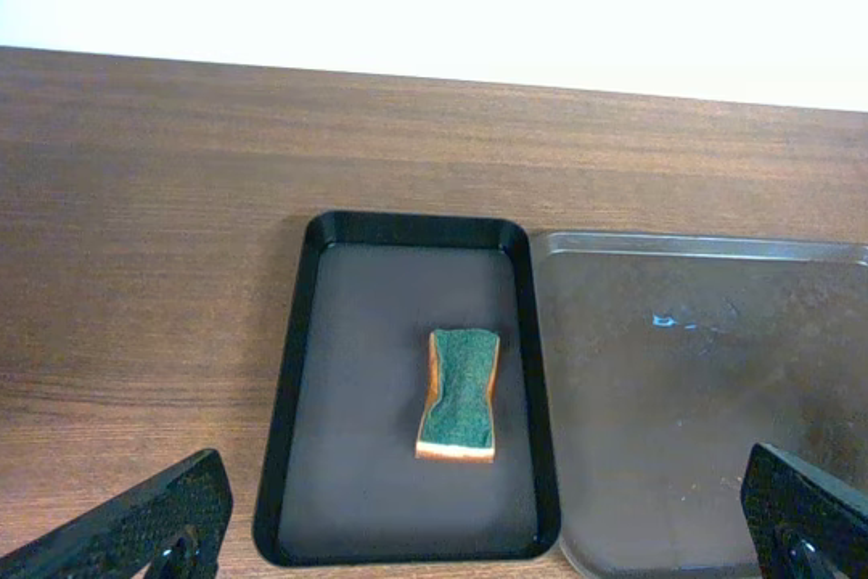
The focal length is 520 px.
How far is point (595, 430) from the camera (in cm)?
40.7
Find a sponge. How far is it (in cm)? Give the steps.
Position in the image: (460, 394)
Edge pixels: (454, 460), (461, 329)
Apparent size = sqrt((461 - 454)^2 + (460 - 329)^2) = 131 px
Real size ≈ 9.7 cm
Distance from the camera = focal length * real size / apparent size = 520 * 9.7 / 131 = 38.5 cm
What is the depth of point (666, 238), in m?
0.517
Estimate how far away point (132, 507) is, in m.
0.071
